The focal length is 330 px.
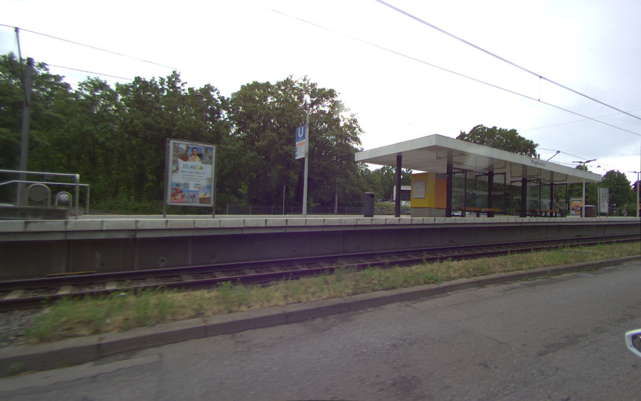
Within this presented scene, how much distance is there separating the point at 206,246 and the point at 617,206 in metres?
94.5

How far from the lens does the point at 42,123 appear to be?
1033 inches

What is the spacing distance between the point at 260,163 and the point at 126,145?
15.3 m

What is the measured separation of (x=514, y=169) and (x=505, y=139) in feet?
139

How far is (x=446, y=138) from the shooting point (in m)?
12.9

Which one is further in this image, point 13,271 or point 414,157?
point 414,157

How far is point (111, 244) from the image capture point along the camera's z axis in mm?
7441

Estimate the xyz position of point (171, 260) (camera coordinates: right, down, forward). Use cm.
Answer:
(-374, 137, 812)

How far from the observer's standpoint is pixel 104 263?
7.39 m

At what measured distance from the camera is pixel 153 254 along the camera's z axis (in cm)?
790

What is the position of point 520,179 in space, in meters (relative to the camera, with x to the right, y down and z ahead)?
(12.35, -1.39, 20.56)

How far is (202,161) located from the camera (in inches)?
403

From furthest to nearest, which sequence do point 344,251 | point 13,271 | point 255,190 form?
point 255,190
point 344,251
point 13,271

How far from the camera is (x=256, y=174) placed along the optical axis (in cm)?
3338

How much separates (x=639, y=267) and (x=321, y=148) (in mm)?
24416

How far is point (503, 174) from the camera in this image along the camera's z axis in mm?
20189

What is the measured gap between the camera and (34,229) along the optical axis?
622cm

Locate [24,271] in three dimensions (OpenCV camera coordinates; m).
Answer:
(-6.03, 1.32, 6.65)

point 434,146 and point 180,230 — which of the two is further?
point 434,146

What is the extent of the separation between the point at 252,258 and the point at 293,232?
147cm

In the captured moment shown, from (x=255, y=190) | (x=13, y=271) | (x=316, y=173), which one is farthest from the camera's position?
(x=316, y=173)

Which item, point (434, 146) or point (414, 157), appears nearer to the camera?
point (434, 146)

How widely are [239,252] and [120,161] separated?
32409mm
